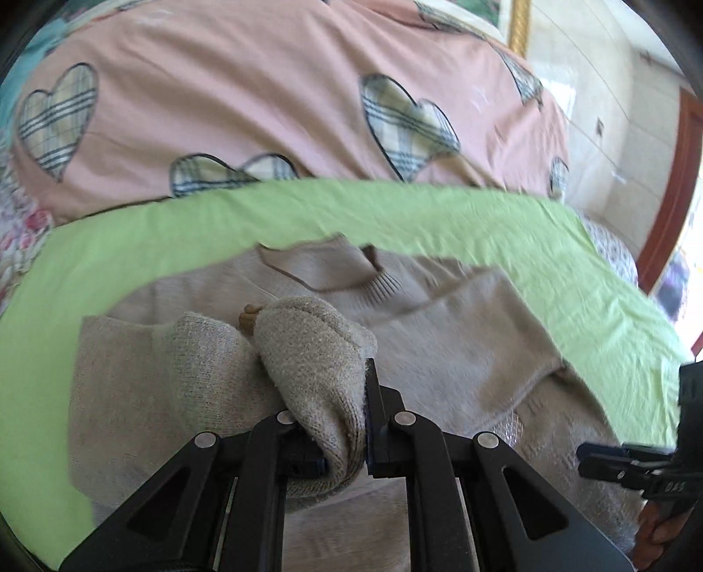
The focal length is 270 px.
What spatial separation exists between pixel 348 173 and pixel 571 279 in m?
0.461

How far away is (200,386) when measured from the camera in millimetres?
105

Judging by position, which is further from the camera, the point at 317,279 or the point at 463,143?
the point at 463,143

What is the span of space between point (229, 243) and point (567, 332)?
1.527 ft

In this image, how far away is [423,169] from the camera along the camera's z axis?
0.411 metres

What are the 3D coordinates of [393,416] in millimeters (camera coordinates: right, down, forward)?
(14, 37, 77)

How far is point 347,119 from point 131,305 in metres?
0.348

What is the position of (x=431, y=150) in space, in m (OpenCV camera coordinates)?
(0.142, -0.242, 0.391)

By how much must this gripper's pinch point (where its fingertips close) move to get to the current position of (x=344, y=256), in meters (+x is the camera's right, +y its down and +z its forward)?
(-0.002, -0.074, 0.142)

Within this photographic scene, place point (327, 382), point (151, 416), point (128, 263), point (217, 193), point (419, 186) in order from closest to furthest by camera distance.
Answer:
point (327, 382) → point (151, 416) → point (128, 263) → point (217, 193) → point (419, 186)

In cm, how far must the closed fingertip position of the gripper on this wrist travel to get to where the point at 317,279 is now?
14.1

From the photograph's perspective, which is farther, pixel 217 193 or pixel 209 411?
pixel 217 193

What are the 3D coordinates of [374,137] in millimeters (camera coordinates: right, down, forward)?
(40, -233, 348)

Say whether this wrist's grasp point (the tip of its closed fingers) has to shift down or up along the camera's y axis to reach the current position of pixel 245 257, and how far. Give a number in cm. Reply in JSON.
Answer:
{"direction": "up", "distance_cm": 7.4}

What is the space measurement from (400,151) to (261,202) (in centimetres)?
23.0

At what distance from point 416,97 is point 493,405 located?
41.6 centimetres

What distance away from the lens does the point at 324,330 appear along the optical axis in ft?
0.358

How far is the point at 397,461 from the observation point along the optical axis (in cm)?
6.3

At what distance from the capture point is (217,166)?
326 mm

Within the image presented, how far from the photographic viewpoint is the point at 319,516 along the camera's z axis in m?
0.125

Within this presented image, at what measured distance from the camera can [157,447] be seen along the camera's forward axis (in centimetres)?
11.5

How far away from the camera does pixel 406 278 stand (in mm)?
269

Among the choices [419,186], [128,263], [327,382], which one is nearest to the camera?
[327,382]

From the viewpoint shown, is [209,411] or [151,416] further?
[151,416]

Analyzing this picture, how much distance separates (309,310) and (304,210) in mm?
243

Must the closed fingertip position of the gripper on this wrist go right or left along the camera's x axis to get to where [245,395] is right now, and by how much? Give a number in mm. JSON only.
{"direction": "left", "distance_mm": 46}

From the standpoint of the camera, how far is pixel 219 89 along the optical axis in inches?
10.21
